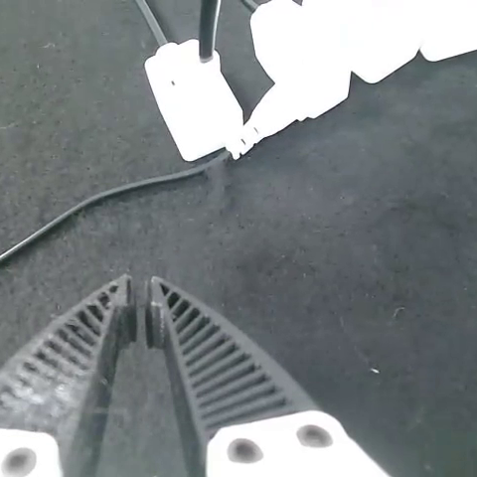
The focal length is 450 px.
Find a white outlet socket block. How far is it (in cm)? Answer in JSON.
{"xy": [202, 111], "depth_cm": 19.1}
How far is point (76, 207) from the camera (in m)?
0.20
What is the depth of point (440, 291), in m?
0.17
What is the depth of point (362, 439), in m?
0.15
